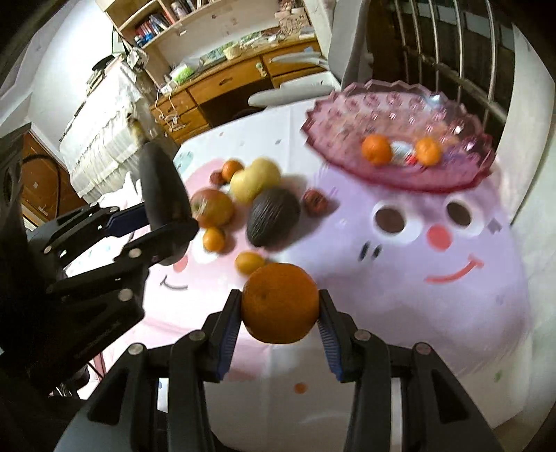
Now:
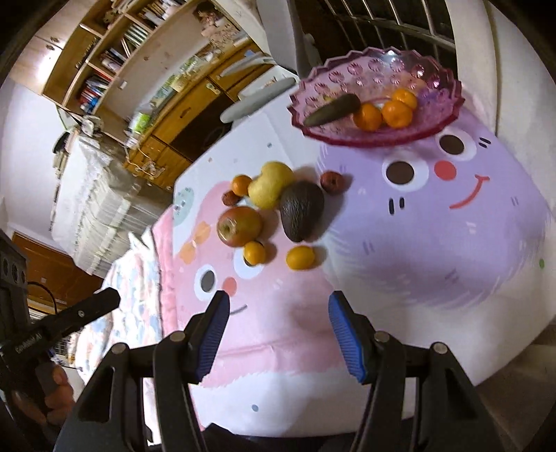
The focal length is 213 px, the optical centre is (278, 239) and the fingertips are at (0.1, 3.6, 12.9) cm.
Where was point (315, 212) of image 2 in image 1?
[283, 224]
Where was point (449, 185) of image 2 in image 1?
[436, 255]
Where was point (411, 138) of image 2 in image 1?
[417, 189]
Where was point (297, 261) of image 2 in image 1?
[244, 265]
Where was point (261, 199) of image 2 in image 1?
[238, 190]
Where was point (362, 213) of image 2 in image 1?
[331, 245]
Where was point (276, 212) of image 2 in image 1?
[248, 209]
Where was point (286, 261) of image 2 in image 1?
[235, 260]
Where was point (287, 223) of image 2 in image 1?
[251, 224]
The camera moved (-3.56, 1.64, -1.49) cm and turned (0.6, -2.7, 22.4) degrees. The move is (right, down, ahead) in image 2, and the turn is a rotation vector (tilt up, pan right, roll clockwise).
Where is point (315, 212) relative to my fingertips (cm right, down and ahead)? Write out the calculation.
In image 1: (283, 224)
Lens distortion: small
Corrected for the turn = (283, 224) rotated by (-0.6, 2.7, -22.4) degrees = (287, 223)
Parallax in x = 287 - 315 = -28 px
Pixels from centre = 287 - 278 = 9 px
Depth = (focal length × move right - pixels from centre × move ahead) / parallax = (213 × (-3.56) - 9 × (-1.49)) / (-28) = (-758.28 - (-13.41)) / (-28) = -744.87 / (-28) = 26.6 cm
Right of the camera = (x - centre x) × depth / focal length = (315 - 278) × 26.6 / 213 = 4.6 cm
Down from the camera = (y - centre y) × depth / focal length = (212 - 239) × 26.6 / 213 = -3.4 cm
From the fingertips = (right, down, depth) - fingertips = (4.6, -3.4, 26.6) - (0.1, 3.6, 12.9) = (4.5, -7.0, 13.7) cm
Would the fingertips close on that exact spot? no
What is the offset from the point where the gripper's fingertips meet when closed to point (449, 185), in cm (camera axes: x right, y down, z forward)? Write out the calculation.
In image 1: (436, 255)
Lens distortion: too large to triangulate
Estimated depth ≈ 19.7 cm
Right of the camera ≈ 21.5 cm
Down from the camera ≈ -6.7 cm
From the fingertips = (right, down, depth) - fingertips = (21.5, -6.7, 19.7) - (0.1, 3.6, 12.9) = (21.4, -10.3, 6.8) cm
Would the fingertips close on that exact spot? no
